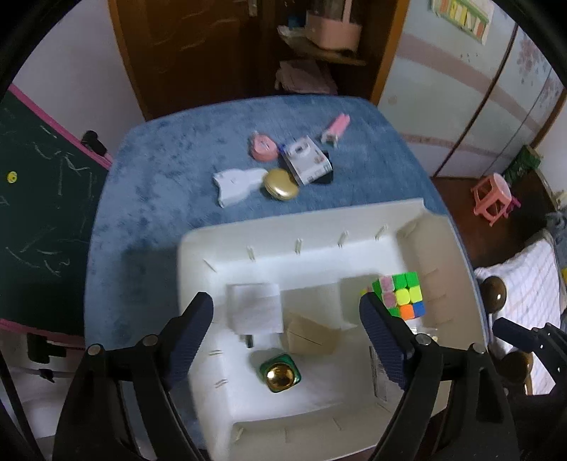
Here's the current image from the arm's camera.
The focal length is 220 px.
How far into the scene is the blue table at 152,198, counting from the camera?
31.0 cm
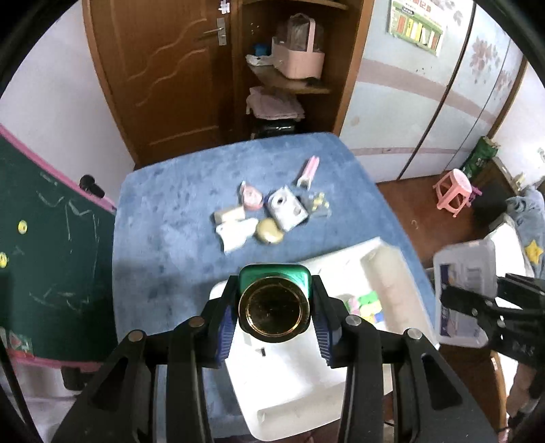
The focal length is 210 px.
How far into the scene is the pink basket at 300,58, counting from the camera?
64.9 cm
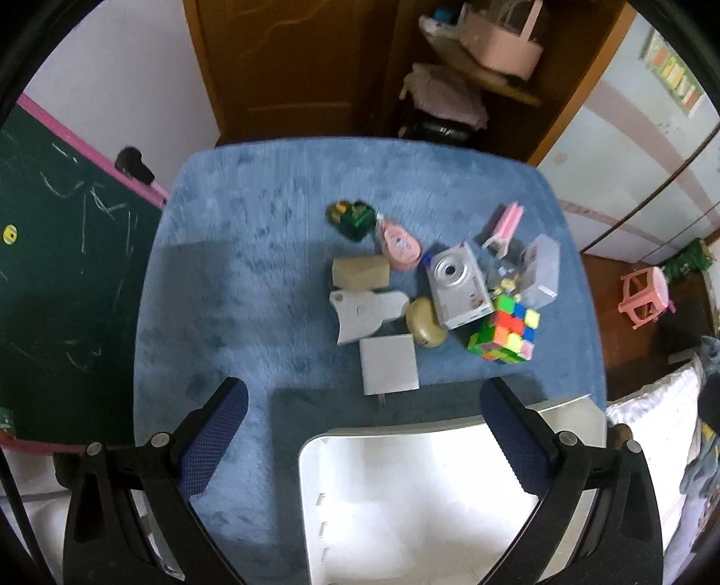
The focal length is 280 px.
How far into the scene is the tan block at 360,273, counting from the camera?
25.7 cm
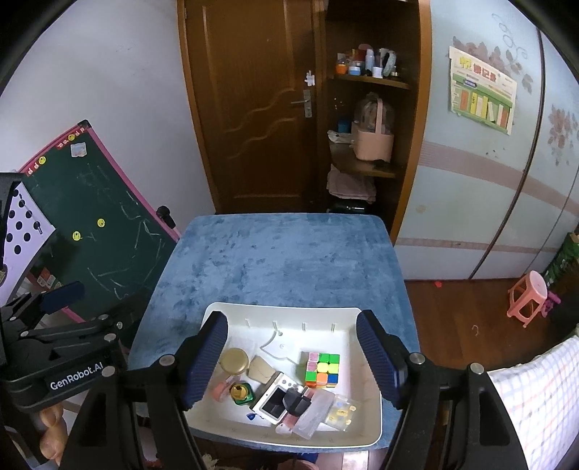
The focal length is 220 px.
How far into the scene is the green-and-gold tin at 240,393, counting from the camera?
31.5 cm
